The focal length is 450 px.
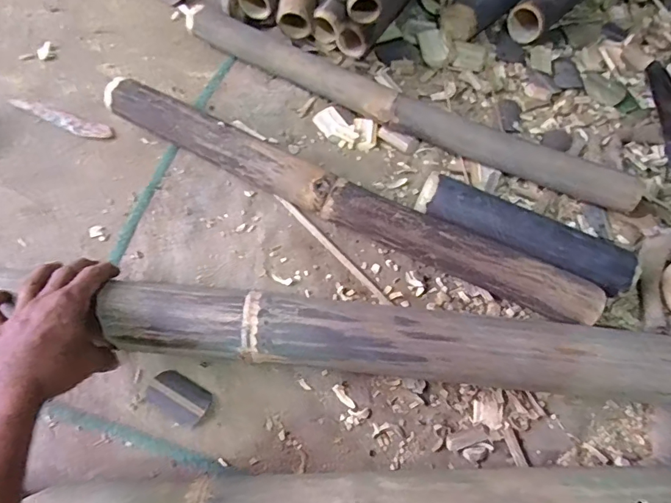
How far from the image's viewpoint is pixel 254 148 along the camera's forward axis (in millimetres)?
550

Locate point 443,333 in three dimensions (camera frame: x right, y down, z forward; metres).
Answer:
(0.109, 0.082, 0.454)

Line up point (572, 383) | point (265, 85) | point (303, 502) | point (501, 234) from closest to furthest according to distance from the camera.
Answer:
point (303, 502), point (572, 383), point (501, 234), point (265, 85)

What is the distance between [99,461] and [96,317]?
0.152 meters

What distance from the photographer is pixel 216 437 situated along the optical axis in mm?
481

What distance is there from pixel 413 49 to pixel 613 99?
1.004 ft

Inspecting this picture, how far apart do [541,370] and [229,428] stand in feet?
1.079

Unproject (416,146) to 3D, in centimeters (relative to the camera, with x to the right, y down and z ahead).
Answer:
(11.4, -14.8, 63.5)

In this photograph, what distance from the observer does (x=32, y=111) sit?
63.4cm

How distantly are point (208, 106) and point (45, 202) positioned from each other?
0.823 feet

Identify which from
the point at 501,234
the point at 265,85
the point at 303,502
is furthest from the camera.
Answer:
the point at 265,85

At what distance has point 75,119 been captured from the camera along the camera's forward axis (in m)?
0.630

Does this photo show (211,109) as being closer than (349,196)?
No

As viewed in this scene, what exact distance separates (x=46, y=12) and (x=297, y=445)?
75.1 cm

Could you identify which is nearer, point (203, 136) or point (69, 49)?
point (203, 136)

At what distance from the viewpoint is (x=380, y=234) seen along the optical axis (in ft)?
1.758

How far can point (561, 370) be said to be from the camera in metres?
0.451

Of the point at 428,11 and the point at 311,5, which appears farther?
the point at 428,11

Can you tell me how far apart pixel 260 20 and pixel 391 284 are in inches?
17.59

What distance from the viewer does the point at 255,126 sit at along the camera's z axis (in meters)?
0.645

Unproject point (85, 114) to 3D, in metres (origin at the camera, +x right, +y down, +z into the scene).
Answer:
(-0.352, -0.192, 0.634)

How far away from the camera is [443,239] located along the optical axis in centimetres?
51.9

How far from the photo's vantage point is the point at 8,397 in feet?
1.096
